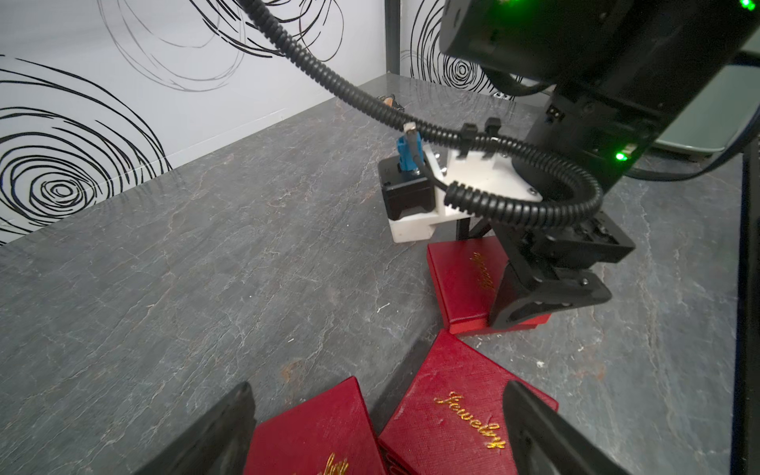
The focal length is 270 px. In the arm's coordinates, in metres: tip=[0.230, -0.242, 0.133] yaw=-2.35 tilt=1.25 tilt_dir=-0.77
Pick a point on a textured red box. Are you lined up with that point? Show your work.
Textured red box: at (436, 437)
Going straight down, the gripper lands at: (383, 444)
Offset right in the picture ≈ 0.033 m
Offset up in the picture ≈ 0.003 m
Picture right, in the arm's axes = (cos(yaw), sin(yaw)) = (cos(-2.35), sin(-2.35)) = (-0.703, -0.711)
Picture up, in the arm's axes = (-sin(yaw), cos(yaw)) = (0.711, -0.703)
Move = offset right × picture right + offset up × picture up = 0.033 × (-0.703, -0.711) + 0.003 × (0.711, -0.703) = (-0.021, -0.026) m
Goal = tip + move = (0.230, -0.242) + (-0.021, -0.026) = (0.209, -0.268) m
Length of the move = √((-0.021)² + (-0.026)²) = 0.033 m
Lined up (within 0.02 m)? 0.033 ≥ 0.02, so no
